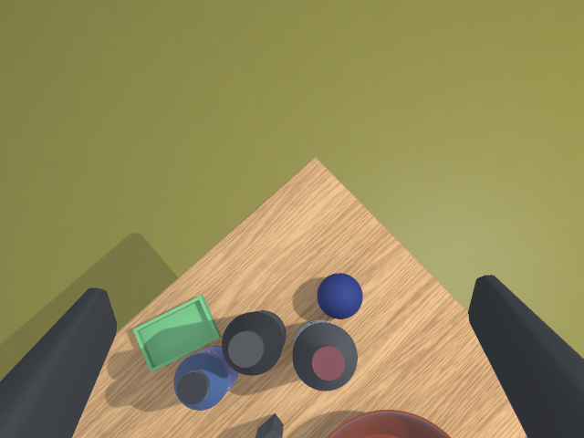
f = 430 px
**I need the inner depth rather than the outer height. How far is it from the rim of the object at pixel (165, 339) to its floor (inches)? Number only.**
0.4

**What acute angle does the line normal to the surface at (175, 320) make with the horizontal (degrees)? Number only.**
90

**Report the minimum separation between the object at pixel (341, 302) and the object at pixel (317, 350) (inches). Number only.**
0.2

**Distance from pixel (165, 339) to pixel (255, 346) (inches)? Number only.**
8.9

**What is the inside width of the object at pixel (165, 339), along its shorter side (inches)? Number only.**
2.0

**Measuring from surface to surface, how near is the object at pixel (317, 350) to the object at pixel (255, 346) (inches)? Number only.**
0.4

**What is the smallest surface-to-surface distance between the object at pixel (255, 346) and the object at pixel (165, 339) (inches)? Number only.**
0.9

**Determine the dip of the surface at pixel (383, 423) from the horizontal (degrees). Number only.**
49

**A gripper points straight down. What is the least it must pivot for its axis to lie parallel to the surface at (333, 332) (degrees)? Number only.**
32

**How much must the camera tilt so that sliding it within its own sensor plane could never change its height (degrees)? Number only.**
11

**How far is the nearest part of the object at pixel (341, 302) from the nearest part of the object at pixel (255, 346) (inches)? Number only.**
2.0

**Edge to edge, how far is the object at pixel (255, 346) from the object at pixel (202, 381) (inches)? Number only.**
0.5

